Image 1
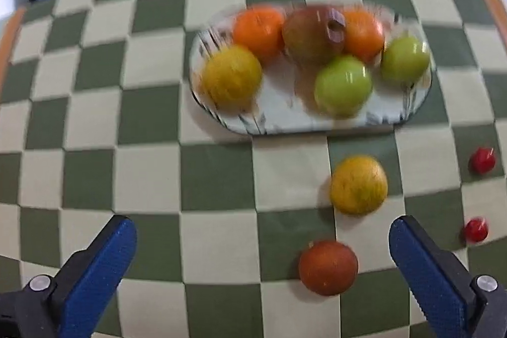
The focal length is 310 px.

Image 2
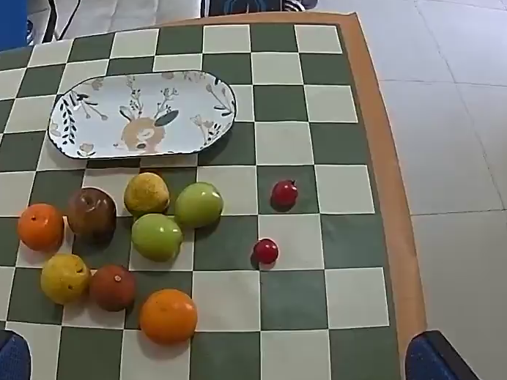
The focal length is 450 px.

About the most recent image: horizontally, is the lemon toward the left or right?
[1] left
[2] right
[1] left
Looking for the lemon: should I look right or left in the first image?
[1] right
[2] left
[1] right
